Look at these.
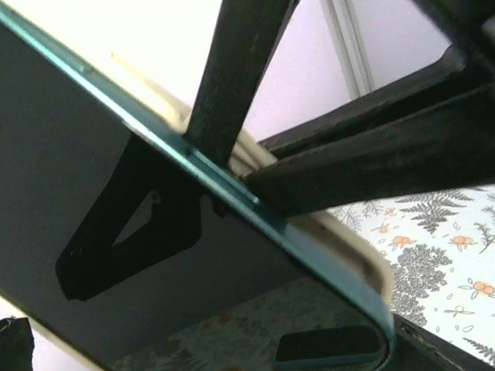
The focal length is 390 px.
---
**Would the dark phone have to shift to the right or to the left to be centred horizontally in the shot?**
left

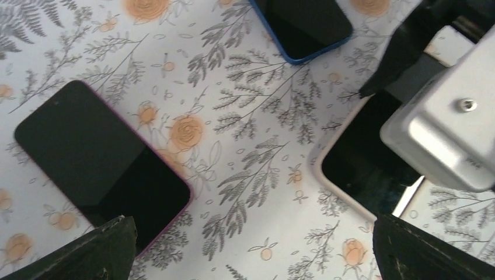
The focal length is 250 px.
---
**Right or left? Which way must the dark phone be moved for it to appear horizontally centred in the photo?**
right

